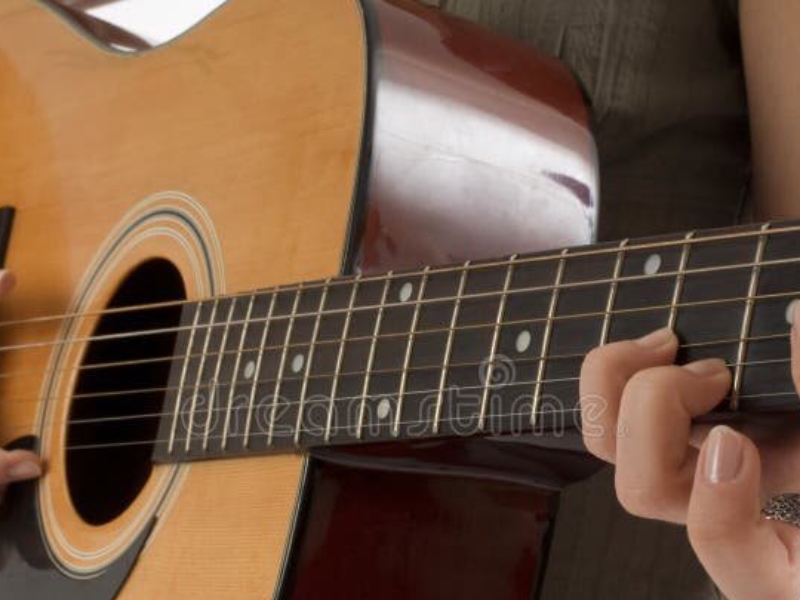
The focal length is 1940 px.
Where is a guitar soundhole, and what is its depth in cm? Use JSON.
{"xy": [123, 393], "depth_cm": 67.1}
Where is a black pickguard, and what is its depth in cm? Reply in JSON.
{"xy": [17, 594], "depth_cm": 68.1}
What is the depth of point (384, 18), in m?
0.627
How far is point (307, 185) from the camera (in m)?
0.619
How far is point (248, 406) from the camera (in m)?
0.605
